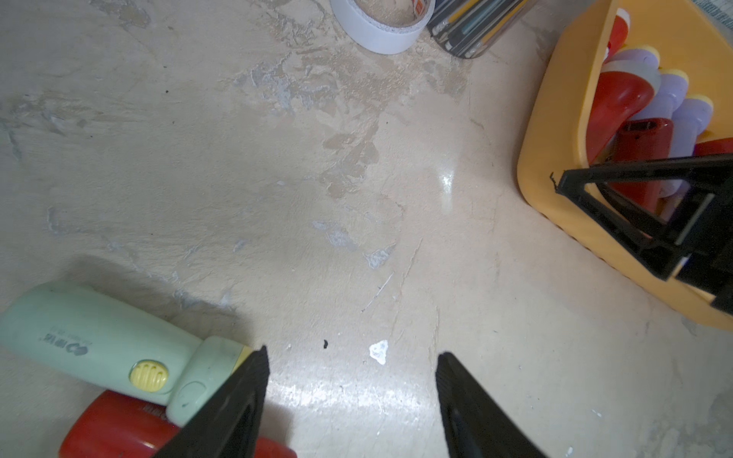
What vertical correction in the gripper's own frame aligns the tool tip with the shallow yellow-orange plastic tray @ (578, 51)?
Go 112 millimeters up.
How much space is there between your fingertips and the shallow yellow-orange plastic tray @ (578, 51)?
My estimate: 304 millimeters.
